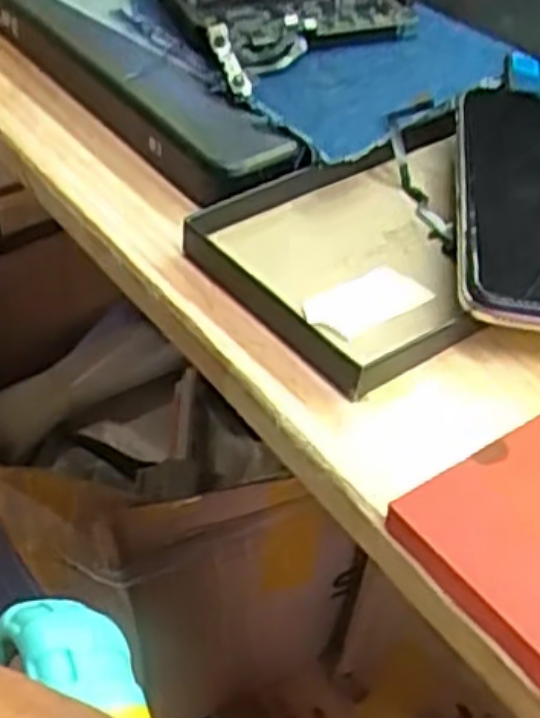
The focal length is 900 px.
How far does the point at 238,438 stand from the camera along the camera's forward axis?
32.87 inches

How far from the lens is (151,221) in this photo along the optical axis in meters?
0.362

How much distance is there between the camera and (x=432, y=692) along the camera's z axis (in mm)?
716

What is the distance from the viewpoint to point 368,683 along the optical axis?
79.0 centimetres

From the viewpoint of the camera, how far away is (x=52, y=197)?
0.366 m

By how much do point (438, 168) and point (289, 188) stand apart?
0.229 feet

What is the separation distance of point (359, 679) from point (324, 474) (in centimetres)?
57.7

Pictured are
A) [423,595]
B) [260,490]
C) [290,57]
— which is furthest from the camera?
[260,490]

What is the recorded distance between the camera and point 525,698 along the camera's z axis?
0.766 ft

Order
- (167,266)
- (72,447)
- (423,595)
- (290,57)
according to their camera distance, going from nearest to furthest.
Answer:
(423,595) → (167,266) → (290,57) → (72,447)

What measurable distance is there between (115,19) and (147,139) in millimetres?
74

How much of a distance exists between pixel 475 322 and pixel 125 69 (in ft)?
0.614

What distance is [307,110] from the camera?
0.371m

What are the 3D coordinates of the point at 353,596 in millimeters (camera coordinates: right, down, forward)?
(69, 199, 743)

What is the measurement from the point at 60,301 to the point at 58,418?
0.360ft

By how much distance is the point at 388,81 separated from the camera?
1.285 feet

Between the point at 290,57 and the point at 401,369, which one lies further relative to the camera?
the point at 290,57

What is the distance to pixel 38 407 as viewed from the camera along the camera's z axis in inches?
32.68

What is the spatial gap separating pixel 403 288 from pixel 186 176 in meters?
0.100

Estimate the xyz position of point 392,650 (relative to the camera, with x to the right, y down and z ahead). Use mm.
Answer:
(102, 244, 743)

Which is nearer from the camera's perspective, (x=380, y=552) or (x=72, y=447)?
(x=380, y=552)

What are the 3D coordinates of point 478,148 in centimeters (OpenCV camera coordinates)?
(7.9, -8.0, 36.4)

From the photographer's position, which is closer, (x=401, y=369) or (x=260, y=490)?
(x=401, y=369)
